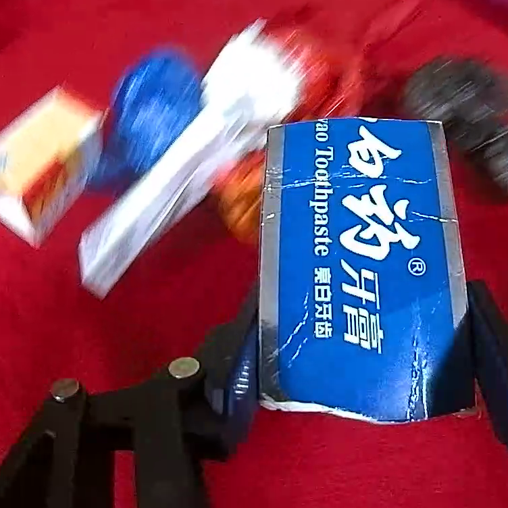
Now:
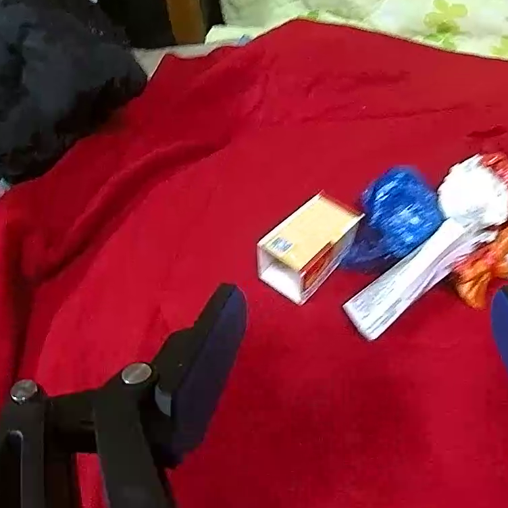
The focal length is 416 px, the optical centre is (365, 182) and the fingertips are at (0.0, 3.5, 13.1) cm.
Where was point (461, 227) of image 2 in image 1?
[221, 127]
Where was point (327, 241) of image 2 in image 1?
[54, 154]
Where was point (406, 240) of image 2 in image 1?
[152, 148]
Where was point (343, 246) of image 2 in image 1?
[86, 162]
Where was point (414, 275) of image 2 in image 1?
[151, 196]
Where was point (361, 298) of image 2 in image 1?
[93, 232]
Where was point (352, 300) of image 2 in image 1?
[85, 235]
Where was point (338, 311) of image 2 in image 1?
[74, 251]
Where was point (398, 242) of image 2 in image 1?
[144, 151]
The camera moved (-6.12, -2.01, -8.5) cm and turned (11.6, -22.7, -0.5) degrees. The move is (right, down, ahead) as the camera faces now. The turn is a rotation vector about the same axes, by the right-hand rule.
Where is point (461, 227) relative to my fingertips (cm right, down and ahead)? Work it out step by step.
Match in image 1: (221, 127)
Lens distortion: too large to triangulate
Depth by eye ≈ 30.1 cm
Right of the camera ≈ 7.1 cm
Down from the camera ≈ 3.4 cm
From the fingertips = (right, down, depth) − fingertips = (7.1, 3.4, 30.1) − (0.0, 3.5, 13.1) = (7.1, -0.1, 17.0) cm
Would closing now pinch that exact spot? no
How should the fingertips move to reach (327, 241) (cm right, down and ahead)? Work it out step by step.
Match in image 1: (54, 154)
Lens distortion: too large to triangulate
Depth by eye ≈ 32.8 cm
Right of the camera = (x − centre x) × depth ÷ focal length = (327 − 365) × 32.8 ÷ 416 = -3.0 cm
Down from the camera = (y − centre y) × depth ÷ focal length = (241 − 182) × 32.8 ÷ 416 = 4.7 cm
From the fingertips = (right, down, depth) − fingertips = (-3.0, 4.7, 32.8) − (0.0, 3.5, 13.1) = (-3.0, 1.2, 19.7) cm
Would closing now pinch that exact spot? no
